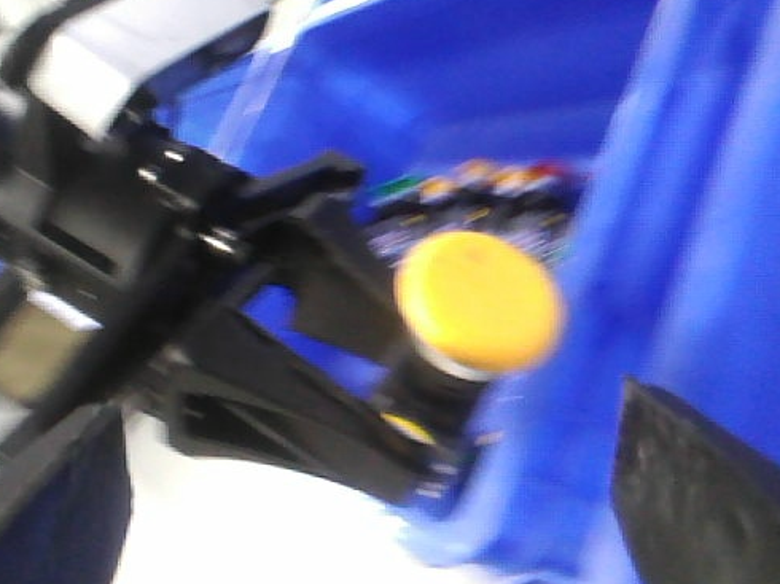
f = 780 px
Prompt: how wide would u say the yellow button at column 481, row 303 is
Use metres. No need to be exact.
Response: 0.04

